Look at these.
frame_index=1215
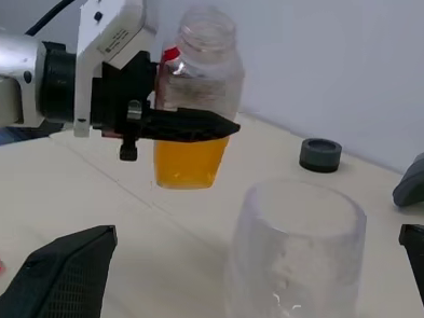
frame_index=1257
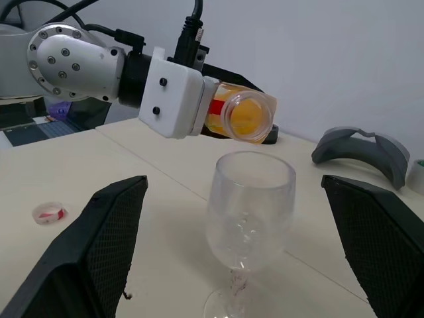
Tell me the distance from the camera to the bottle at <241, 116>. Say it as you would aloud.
nineteen centimetres

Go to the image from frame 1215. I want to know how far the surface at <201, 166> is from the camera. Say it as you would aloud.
thirty-five centimetres

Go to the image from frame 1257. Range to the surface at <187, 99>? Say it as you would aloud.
seventeen centimetres

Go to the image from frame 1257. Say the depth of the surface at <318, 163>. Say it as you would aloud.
fifty-eight centimetres

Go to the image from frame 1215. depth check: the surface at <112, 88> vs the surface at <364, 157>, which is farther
the surface at <364, 157>

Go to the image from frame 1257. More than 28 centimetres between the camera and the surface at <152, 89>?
no

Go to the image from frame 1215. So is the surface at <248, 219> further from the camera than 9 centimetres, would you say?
yes

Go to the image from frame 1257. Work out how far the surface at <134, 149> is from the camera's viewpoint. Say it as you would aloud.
sixty centimetres

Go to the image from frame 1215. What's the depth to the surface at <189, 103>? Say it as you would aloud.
thirty-one centimetres

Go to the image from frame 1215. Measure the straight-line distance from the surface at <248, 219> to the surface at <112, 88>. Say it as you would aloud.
fourteen centimetres

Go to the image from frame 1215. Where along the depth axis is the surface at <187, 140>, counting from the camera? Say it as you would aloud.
thirty-two centimetres

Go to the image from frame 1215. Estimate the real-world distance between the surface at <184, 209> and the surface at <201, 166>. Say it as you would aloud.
nineteen centimetres

